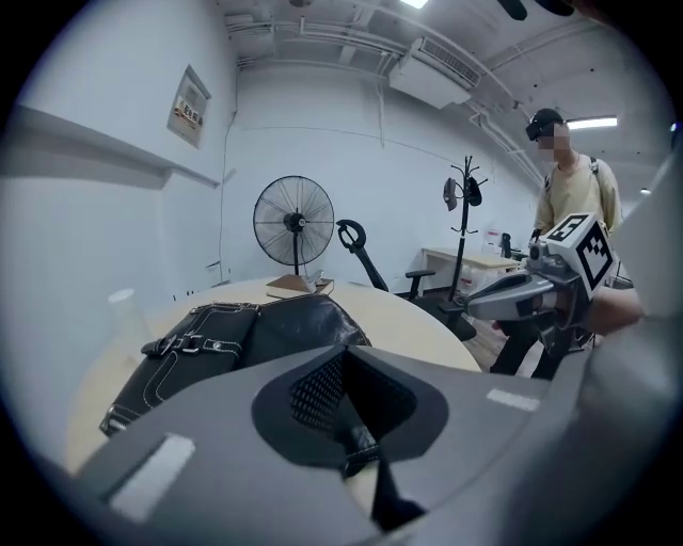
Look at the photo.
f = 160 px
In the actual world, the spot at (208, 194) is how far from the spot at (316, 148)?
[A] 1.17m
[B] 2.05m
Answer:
[A]
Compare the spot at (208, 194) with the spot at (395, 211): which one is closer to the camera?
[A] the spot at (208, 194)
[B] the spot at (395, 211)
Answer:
[A]
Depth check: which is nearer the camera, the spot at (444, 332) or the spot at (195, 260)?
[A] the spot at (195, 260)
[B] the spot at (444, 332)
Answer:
[B]
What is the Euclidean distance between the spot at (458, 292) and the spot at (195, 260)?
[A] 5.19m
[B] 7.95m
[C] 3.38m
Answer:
[C]
